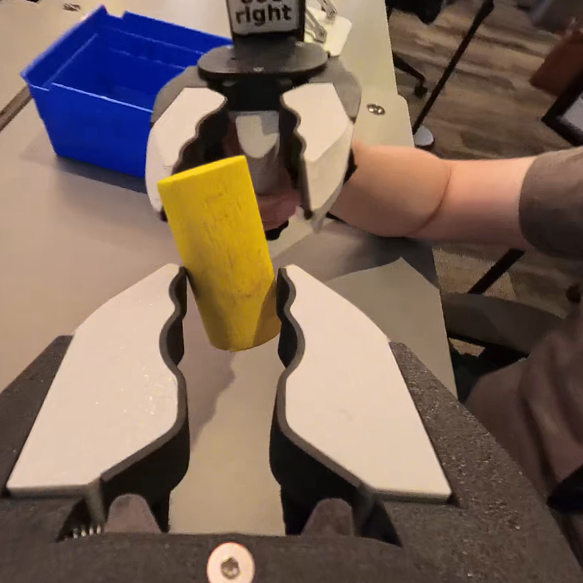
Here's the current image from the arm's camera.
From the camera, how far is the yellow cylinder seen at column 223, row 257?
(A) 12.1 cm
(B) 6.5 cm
A
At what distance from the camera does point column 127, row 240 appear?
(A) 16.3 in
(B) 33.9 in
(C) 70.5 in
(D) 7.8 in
A
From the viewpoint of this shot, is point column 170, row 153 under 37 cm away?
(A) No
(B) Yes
B
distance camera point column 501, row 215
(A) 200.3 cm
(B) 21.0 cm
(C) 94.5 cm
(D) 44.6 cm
D
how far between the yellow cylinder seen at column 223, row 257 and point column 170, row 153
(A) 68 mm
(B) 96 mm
A
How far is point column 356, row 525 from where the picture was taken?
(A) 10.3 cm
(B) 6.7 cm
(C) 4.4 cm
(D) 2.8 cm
B
